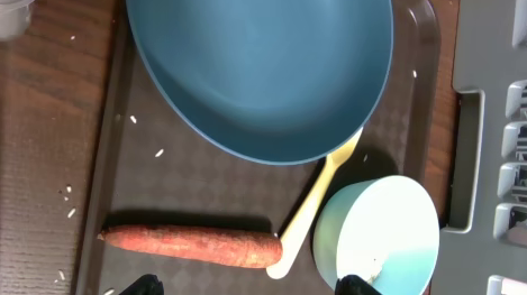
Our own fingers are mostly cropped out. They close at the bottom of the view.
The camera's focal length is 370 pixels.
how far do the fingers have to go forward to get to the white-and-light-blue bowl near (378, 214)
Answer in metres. 0.213
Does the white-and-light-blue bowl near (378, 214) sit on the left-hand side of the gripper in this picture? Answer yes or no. No
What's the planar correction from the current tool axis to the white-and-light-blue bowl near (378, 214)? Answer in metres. right by 0.121, down by 0.118
